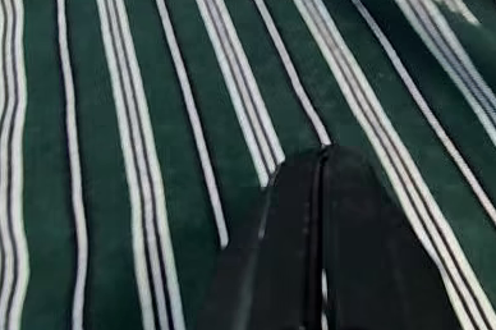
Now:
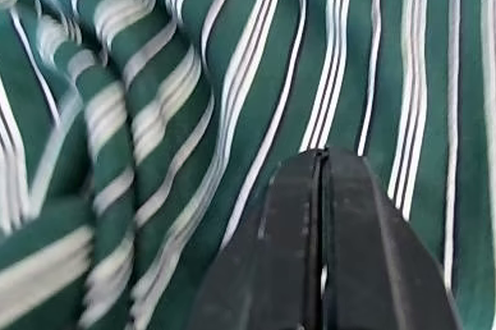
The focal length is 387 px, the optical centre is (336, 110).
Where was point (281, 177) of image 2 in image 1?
on the gripper
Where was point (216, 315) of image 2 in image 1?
on the gripper
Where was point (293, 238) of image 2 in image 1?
on the gripper
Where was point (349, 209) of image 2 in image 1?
on the gripper
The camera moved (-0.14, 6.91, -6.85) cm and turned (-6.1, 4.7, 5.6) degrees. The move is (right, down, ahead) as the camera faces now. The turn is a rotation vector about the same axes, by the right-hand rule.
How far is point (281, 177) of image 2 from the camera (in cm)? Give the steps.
In image 1: it moves with the camera, so can't triangulate
Depth ≈ 7.8 cm
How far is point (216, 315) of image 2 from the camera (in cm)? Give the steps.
In image 1: it moves with the camera, so can't triangulate
Depth ≈ 5.5 cm
